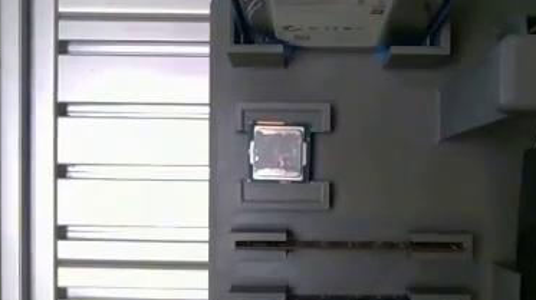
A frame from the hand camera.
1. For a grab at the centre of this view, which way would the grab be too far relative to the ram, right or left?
Left
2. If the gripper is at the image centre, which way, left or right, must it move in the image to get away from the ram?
Left
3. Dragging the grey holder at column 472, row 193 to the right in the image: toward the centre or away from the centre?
Away from the centre
